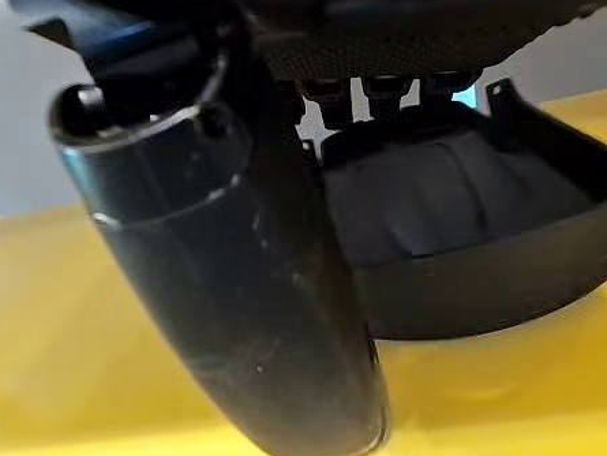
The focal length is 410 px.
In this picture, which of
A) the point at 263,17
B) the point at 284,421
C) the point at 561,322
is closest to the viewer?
the point at 263,17

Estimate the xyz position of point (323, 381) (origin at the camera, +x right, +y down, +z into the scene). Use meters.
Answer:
(0.004, 0.028, 0.074)

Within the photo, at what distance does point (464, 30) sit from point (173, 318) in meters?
0.06

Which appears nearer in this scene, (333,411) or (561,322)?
(333,411)

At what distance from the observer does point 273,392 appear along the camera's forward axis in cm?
7.3

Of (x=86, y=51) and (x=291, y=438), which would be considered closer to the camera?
(x=86, y=51)

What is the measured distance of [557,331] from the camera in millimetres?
144

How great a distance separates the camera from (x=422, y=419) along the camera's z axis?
0.13 meters

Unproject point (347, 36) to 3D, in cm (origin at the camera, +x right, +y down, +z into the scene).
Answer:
(0.6, -2.7, 5.6)

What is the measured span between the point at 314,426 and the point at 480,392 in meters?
0.08

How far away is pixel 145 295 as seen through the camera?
6.6cm

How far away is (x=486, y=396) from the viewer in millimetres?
130

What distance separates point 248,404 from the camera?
75 mm

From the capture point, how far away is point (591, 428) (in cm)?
11.4

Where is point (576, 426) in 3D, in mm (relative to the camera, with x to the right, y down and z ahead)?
(81, 59, 116)

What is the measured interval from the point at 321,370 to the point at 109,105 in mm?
53

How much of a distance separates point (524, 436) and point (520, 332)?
0.133ft

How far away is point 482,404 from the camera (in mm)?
129

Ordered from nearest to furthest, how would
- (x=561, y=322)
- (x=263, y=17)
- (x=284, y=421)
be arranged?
1. (x=263, y=17)
2. (x=284, y=421)
3. (x=561, y=322)

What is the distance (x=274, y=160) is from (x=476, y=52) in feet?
0.12

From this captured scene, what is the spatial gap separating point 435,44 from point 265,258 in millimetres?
42

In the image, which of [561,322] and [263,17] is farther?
[561,322]

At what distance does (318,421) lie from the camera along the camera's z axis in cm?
7.6
